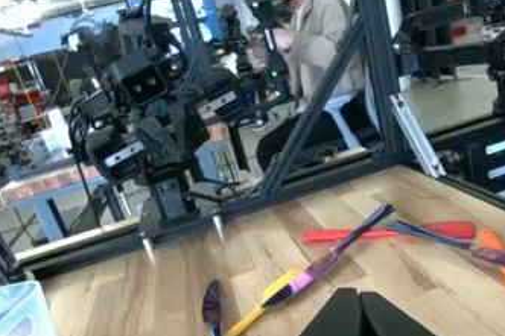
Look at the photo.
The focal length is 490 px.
Of two statements, 'the red utensil seen at x=460, y=230 is left of the centre' and 'the red utensil seen at x=460, y=230 is right of the centre', which is true, the second or the first?
Answer: The second.
If the shiny purple utensil seen at x=321, y=266 tows the red utensil seen at x=460, y=230 behind it, which way is the pair heading in the image, right or left?
Answer: Left.
